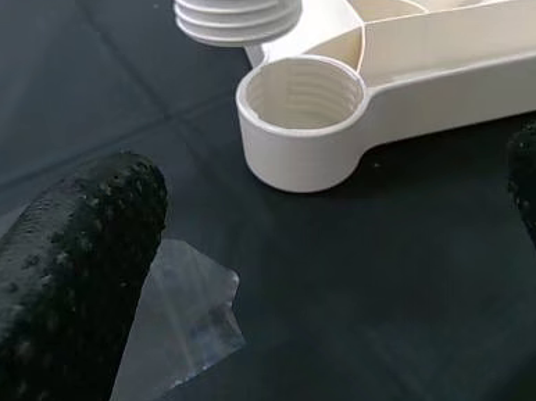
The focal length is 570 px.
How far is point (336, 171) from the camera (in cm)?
24.0
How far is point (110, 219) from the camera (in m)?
0.078
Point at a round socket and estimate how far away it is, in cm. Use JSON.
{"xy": [302, 96], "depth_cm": 25.9}
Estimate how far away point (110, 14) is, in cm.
36.4
